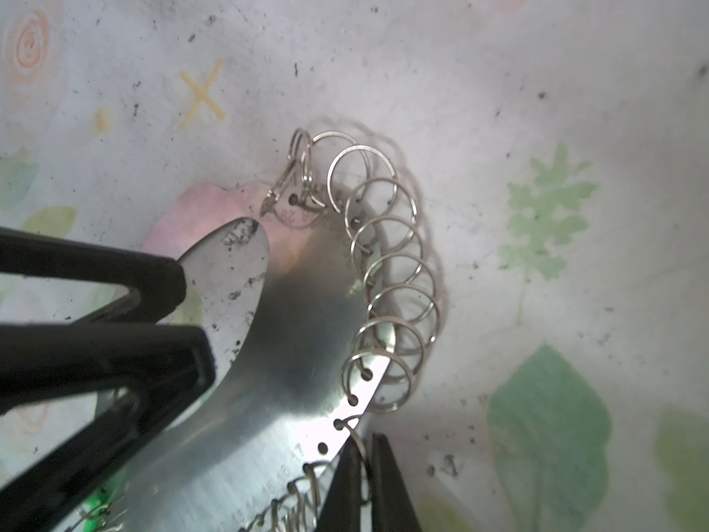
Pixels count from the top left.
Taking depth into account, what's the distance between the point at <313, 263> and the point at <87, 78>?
0.160 m
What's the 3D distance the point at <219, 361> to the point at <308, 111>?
0.098 m
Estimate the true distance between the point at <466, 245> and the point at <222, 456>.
0.116 m
